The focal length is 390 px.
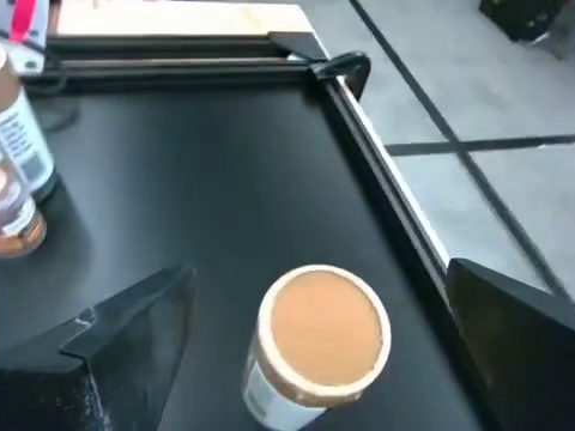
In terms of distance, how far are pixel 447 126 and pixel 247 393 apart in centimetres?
190.9

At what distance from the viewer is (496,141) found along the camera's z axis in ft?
6.118

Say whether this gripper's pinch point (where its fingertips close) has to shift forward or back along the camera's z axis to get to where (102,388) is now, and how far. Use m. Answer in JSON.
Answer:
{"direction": "back", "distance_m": 0.046}

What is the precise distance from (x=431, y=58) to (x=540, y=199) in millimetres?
1060

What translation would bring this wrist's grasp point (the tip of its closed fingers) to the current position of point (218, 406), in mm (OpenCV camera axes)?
(-54, 100, 132)

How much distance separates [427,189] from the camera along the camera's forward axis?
1.585 metres

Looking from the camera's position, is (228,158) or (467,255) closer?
(228,158)

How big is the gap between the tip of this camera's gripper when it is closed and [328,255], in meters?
0.213

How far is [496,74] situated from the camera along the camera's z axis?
2.266 m

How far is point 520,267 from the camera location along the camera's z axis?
1.423 metres

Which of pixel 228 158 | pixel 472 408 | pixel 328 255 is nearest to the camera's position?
pixel 472 408

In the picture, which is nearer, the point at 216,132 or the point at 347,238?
the point at 347,238

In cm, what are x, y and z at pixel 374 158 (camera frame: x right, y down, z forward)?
(8.4, -5.5, 37.9)

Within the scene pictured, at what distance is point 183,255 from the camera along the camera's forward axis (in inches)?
11.76

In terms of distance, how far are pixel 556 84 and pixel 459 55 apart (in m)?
0.615

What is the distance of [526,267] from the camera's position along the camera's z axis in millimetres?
1428

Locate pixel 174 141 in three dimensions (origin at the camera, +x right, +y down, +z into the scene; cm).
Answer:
(-10.6, -6.9, 36.7)

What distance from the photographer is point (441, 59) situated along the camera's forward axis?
2.262 metres

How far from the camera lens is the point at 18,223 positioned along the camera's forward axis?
0.845ft

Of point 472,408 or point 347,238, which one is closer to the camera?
point 472,408

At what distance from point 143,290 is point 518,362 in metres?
0.080

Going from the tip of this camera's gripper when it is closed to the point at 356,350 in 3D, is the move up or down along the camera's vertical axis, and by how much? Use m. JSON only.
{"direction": "down", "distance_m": 0.038}

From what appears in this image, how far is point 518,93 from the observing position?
217.5 centimetres

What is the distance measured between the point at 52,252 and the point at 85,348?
25.9cm

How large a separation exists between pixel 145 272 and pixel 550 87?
8.946 ft

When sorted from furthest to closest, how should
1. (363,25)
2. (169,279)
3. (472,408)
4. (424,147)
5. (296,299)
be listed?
(363,25) → (424,147) → (472,408) → (296,299) → (169,279)

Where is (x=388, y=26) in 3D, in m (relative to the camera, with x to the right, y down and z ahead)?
(0.625, -1.165, 2.391)
